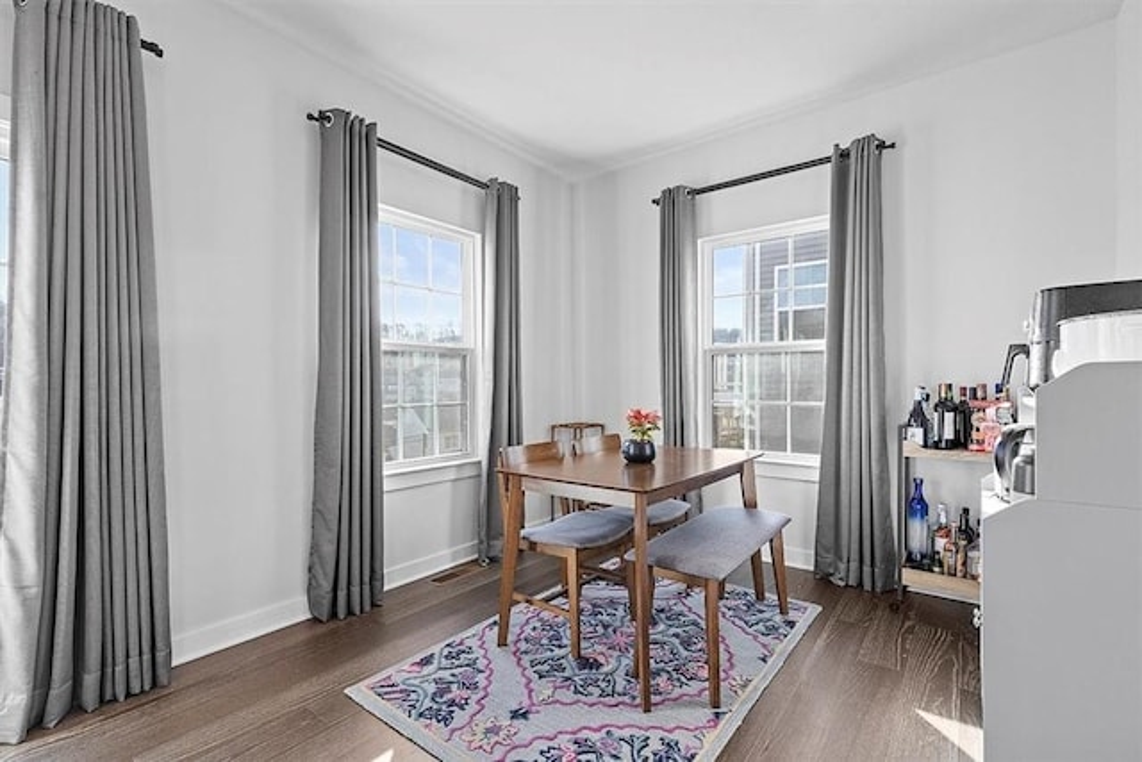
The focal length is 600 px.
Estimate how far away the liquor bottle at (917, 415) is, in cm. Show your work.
Opposite edges: (920, 385), (922, 446)
Physical size ≈ 29.6 cm
Size in pixels = sqrt((922 - 920)^2 + (446 - 385)^2) = 61 px
Depth = focal length * physical size / size in pixels = 600 * 29.6 / 61 = 291.1 cm
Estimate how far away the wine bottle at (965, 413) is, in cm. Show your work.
Opposite edges: (964, 386), (964, 448)
Physical size ≈ 28.7 cm
Size in pixels = 448 - 386 = 62 px
Depth = focal length * physical size / size in pixels = 600 * 28.7 / 62 = 277.7 cm
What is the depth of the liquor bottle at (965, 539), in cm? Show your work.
Opposite edges: (965, 506), (966, 578)
Physical size ≈ 33.8 cm
Size in pixels = sqrt((966 - 965)^2 + (578 - 506)^2) = 72 px
Depth = focal length * physical size / size in pixels = 600 * 33.8 / 72 = 281.7 cm
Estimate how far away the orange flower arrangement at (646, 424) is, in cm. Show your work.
Opposite edges: (625, 420), (662, 420)
Physical size ≈ 16.3 cm
Size in pixels = 662 - 625 = 37 px
Depth = focal length * physical size / size in pixels = 600 * 16.3 / 37 = 264.3 cm
